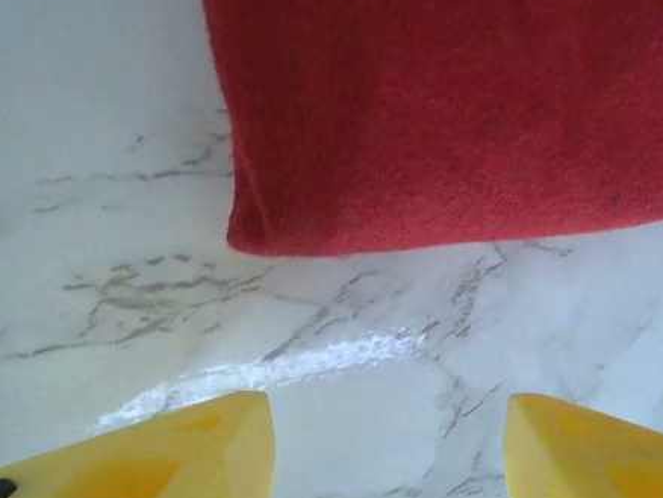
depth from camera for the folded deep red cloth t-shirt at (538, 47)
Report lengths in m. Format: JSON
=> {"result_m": 0.102}
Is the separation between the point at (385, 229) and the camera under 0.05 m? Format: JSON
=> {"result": false}
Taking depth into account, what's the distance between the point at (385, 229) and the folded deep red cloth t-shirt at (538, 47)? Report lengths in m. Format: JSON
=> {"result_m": 0.043}
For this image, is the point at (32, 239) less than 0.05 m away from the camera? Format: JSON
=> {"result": false}
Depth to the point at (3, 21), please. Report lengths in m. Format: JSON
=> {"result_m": 0.083}
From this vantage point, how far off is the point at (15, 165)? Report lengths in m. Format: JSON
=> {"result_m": 0.088}
